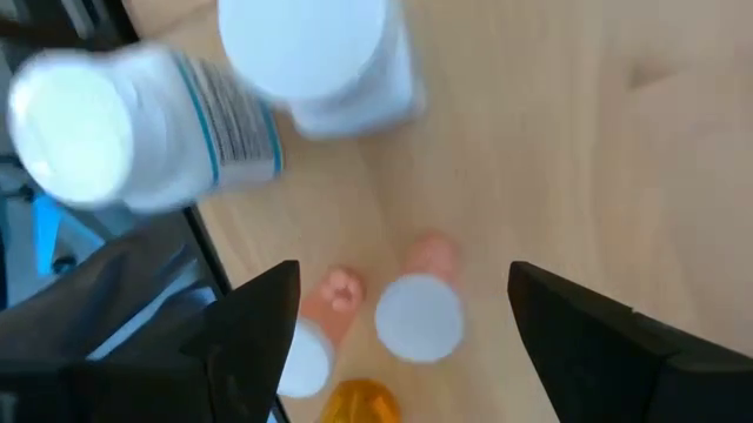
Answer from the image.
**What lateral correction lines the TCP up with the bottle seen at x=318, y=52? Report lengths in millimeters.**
23 left

